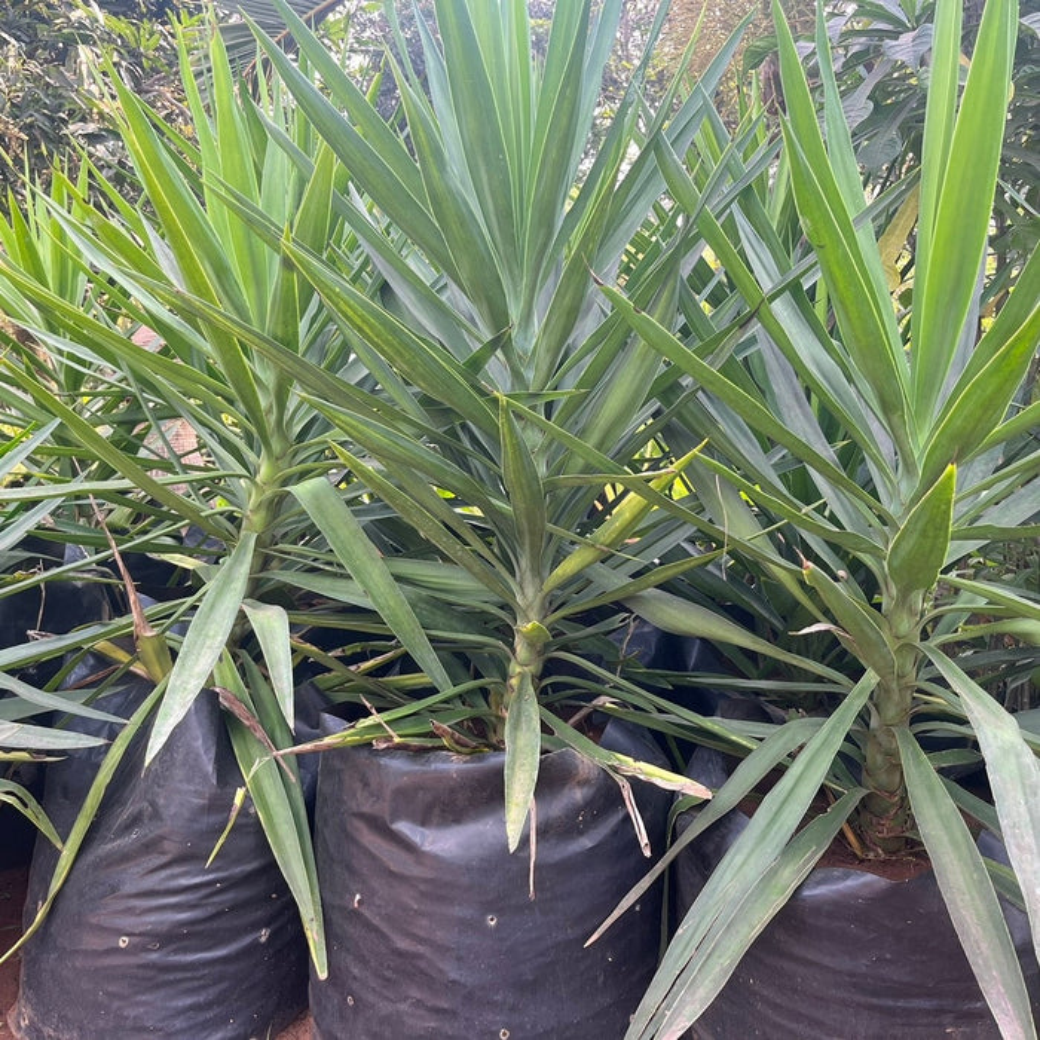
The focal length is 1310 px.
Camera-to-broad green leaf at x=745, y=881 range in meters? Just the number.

1.24

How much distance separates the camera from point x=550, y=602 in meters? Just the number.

1.51

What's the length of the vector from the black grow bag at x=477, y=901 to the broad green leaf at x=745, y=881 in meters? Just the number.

0.33

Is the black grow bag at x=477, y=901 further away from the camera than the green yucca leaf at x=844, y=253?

Yes.

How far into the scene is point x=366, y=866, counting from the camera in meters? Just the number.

1.48

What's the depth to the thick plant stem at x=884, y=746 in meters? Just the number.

1.40

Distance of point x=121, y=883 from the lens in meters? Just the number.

1.53

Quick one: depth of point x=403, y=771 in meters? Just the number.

1.46

